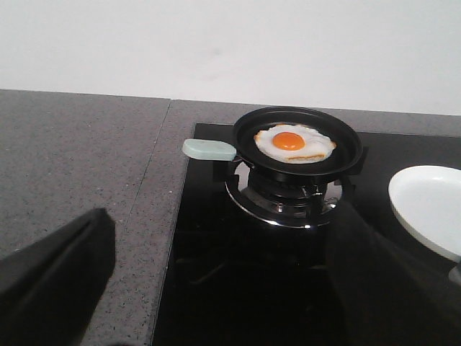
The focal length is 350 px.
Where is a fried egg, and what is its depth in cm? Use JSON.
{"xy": [287, 143], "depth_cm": 45.8}
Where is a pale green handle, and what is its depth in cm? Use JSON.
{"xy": [200, 149], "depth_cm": 37.0}
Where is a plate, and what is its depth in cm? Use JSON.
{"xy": [425, 192], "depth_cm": 50.0}
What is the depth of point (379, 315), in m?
0.082
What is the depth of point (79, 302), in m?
0.087
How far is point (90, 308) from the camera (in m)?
0.093
